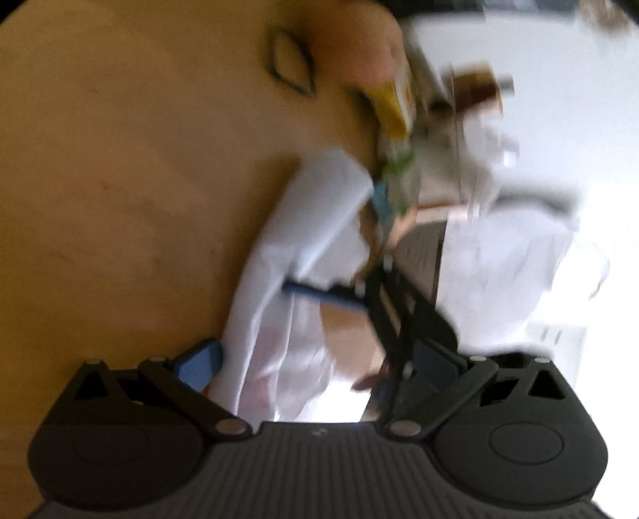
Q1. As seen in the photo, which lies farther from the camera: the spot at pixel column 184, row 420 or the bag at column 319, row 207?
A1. The bag at column 319, row 207, by depth.

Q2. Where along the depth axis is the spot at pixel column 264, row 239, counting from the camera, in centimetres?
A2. About 17.0cm from the camera.

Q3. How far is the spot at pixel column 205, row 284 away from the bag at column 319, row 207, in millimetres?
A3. The distance is about 83mm.

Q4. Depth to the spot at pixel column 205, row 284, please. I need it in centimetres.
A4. It's 15.1cm away.

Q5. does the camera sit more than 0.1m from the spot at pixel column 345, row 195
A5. Yes.

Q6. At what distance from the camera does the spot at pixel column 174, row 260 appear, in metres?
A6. Looks like 0.131m.

